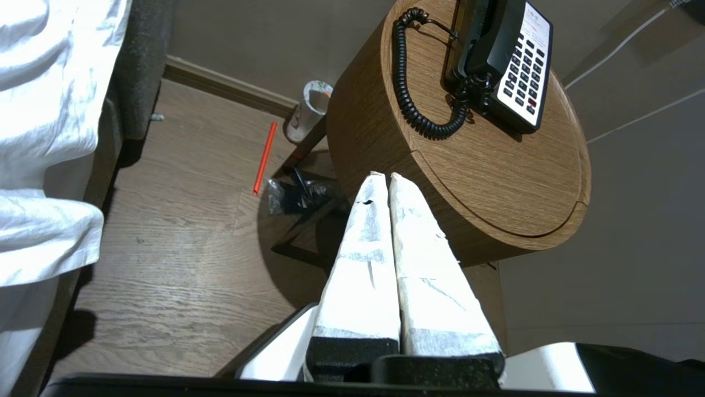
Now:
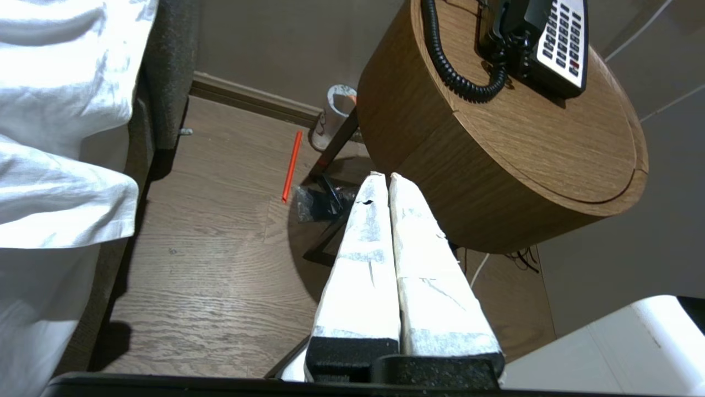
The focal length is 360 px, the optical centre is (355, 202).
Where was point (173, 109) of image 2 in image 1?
[142, 104]
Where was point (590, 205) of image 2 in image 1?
[529, 240]
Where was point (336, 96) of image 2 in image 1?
[312, 92]
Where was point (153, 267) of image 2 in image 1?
[119, 256]
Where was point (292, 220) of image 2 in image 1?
[262, 212]
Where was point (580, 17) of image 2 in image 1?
[544, 54]
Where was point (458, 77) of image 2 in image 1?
[420, 116]
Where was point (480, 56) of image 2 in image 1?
[445, 89]
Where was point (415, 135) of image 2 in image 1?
[377, 164]
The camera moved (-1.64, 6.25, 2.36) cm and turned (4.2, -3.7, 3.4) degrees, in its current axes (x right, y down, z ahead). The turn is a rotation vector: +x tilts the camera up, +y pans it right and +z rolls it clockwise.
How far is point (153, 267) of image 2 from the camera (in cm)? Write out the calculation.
In image 1: (119, 256)
Lens distortion: small
Without the rotation = (119, 256) rotated by (-4.2, 3.7, -3.4) degrees = (152, 294)
Parallax in y = 294 - 267 = 27 px
Pixels from centre = 294 - 202 = 92 px
Depth = (focal length * move down - pixels from centre * move ahead) / parallax = (360 * 6.25 - 92 * 2.36) / 27 = (2250 - 217.12) / 27 = 2032.88 / 27 = 75.3 cm
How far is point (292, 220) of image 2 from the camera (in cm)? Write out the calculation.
In image 1: (262, 212)
Lens distortion: small
Without the rotation = (262, 212) rotated by (-4.2, 3.7, -3.4) degrees = (288, 243)
Parallax in y = 243 - 220 = 23 px
Pixels from centre = 243 - 202 = 41 px
Depth = (focal length * move down - pixels from centre * move ahead) / parallax = (360 * 6.25 - 41 * 2.36) / 23 = (2250 - 96.76) / 23 = 2153.24 / 23 = 93.6 cm
